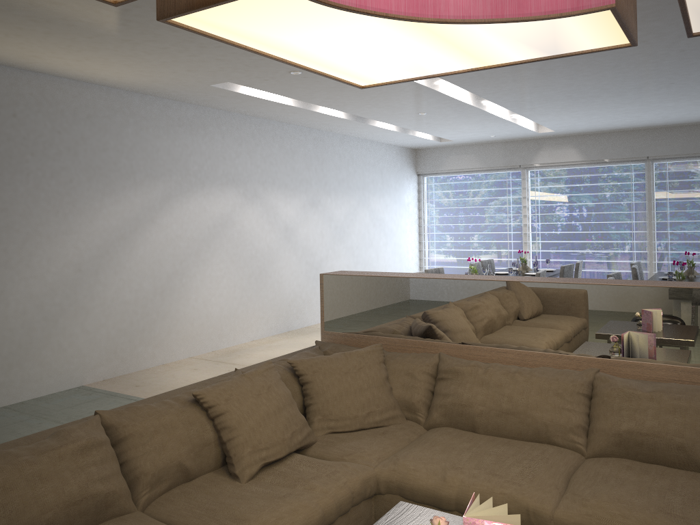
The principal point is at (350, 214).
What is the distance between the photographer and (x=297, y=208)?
743cm

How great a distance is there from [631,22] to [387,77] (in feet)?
3.13

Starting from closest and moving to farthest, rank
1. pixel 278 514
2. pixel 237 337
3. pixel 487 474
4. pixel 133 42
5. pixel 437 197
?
pixel 278 514
pixel 487 474
pixel 133 42
pixel 237 337
pixel 437 197

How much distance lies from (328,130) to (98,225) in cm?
361

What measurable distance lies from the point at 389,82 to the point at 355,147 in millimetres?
6004

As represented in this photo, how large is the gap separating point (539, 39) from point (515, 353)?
146cm

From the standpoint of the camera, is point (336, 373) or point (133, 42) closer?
point (336, 373)

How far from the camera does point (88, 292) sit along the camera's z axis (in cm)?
501

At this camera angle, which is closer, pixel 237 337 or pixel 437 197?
pixel 237 337

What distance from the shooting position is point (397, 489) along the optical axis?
7.19ft

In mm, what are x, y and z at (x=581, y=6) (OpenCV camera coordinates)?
(678, -611, 1771)

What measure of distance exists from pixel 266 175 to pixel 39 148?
2.69 metres

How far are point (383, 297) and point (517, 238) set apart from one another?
676 centimetres

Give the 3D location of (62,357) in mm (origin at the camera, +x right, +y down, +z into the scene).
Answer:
(-2285, 1131, 4804)

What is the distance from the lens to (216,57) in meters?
4.36

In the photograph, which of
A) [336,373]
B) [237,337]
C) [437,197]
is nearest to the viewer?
[336,373]

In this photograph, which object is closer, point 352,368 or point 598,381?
point 598,381

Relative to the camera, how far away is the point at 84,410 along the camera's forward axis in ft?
14.0

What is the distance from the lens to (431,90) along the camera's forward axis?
18.4 feet

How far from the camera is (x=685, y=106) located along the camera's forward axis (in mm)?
6681

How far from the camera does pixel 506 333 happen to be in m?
2.84

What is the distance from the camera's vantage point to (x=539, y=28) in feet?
6.35

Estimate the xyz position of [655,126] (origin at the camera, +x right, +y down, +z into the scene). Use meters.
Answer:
(4.13, -1.19, 8.18)
